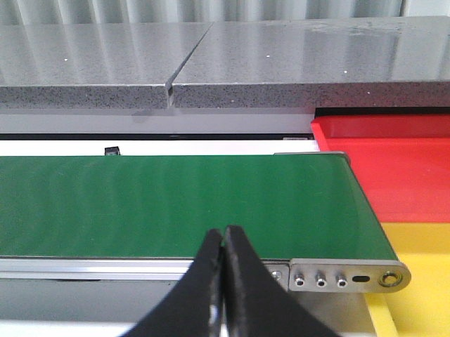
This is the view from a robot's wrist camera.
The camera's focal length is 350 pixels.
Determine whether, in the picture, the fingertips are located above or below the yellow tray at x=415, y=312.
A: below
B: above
B

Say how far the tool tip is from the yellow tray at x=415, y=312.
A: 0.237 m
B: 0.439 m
A

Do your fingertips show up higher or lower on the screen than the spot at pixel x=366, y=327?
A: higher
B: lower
A

